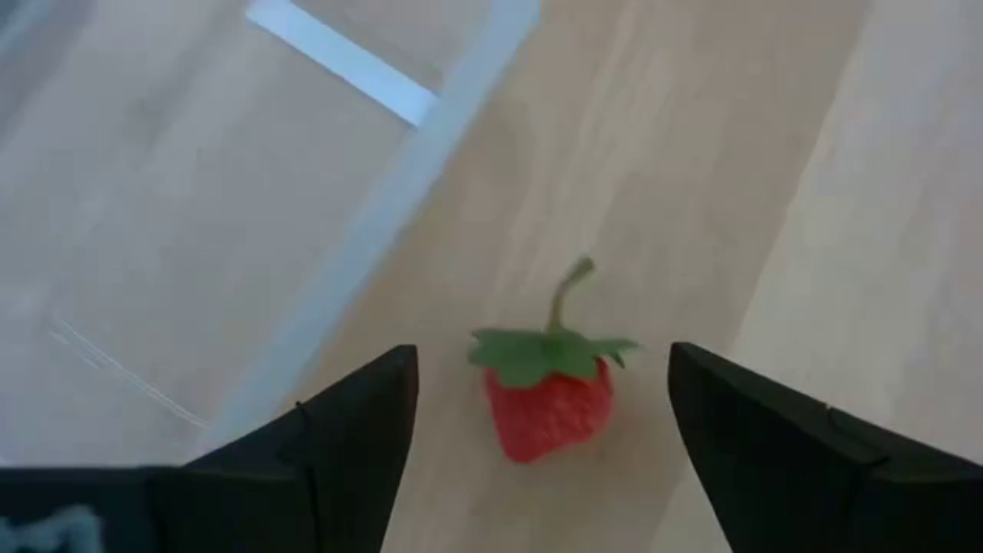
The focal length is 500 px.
Query: The strawberry at column 547, row 381: offset from the fingertips, in the hand frame? Reply in plain English.
Result: It needs 0.2 cm to the right, 1.2 cm down and 1.1 cm forward.
